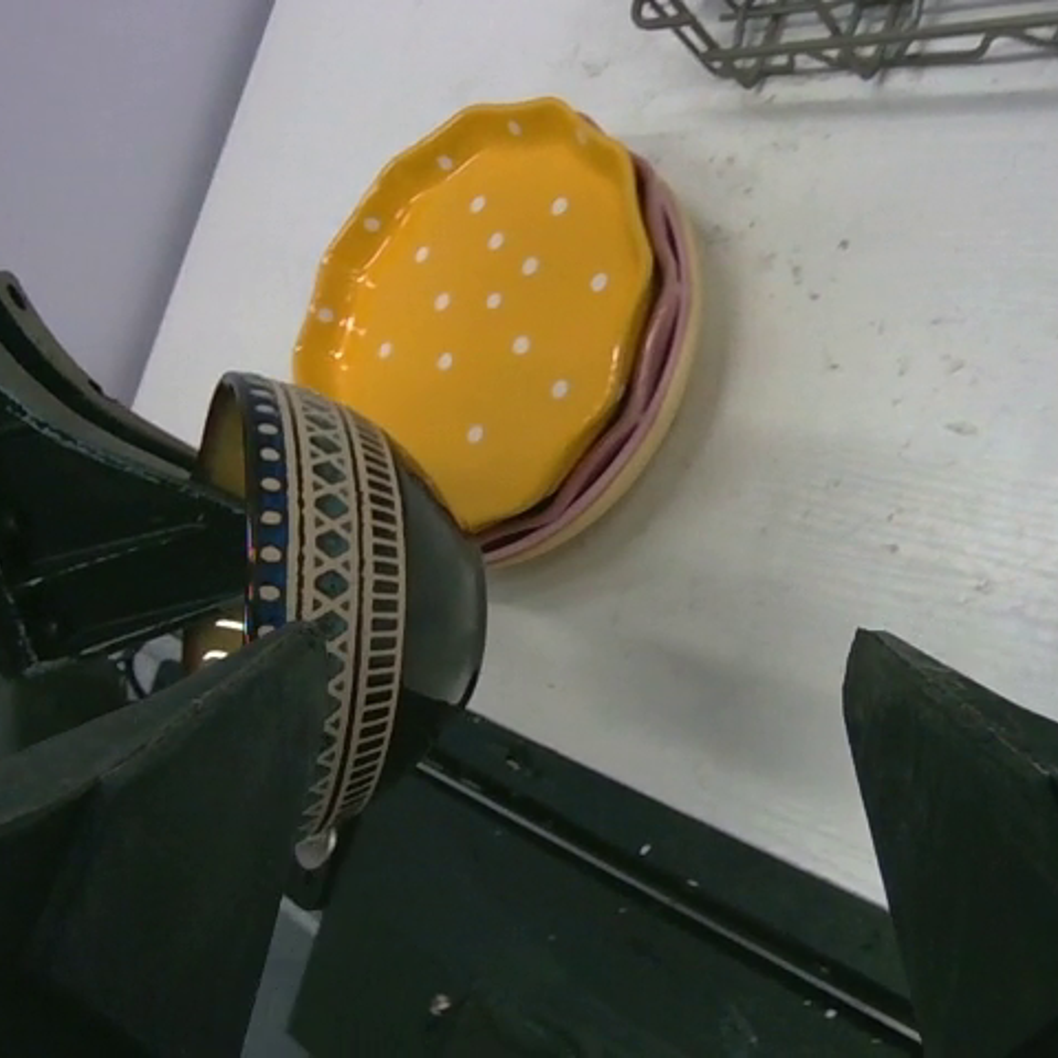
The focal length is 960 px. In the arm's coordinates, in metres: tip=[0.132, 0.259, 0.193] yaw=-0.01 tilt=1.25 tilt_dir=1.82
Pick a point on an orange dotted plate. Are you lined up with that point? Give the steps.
Orange dotted plate: at (477, 314)
Spot straight below the gripper: (969, 728)
Offset right in the image ~ -0.171 m
Offset up in the image ~ 0.180 m
Image right, in the arm's axes = (cos(yaw), sin(yaw)) = (cos(-0.01), sin(-0.01)) = (1.000, -0.010)
Image up, in the arm's axes = (-sin(yaw), cos(yaw)) = (0.010, 1.000)
Move = offset right * image right + offset up * image up = -0.171 * (1.000, -0.010) + 0.180 * (0.010, 1.000) = (-0.169, 0.182) m
New position = tip + move = (0.132, 0.259) + (-0.169, 0.182) = (-0.037, 0.441) m
Length of the move = sqrt((-0.169)**2 + 0.182**2) = 0.248 m
Lined up (within 0.02 m)? 0.248 >= 0.02, so no
